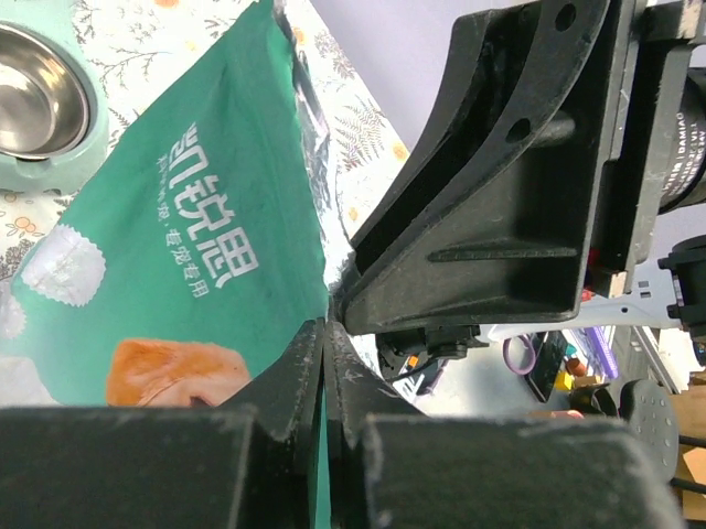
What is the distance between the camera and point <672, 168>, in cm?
16.7
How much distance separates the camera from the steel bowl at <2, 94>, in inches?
15.5
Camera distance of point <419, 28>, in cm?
72.1
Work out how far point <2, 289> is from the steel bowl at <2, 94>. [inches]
6.7
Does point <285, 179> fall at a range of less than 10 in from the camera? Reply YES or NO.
YES.
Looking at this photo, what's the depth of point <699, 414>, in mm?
2845
